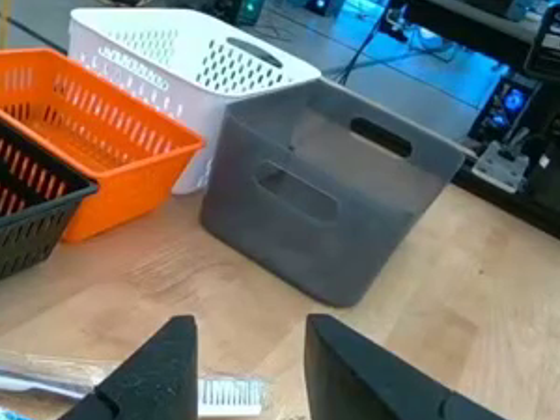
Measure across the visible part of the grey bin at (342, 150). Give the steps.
True size ≈ 12.8 cm
Edge pixels: (224, 121), (406, 235)
Size in pixels = √((406 - 224)² + (235 - 121)²) = 215 px
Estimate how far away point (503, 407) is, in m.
0.352
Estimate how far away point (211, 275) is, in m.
0.373
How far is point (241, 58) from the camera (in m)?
0.562
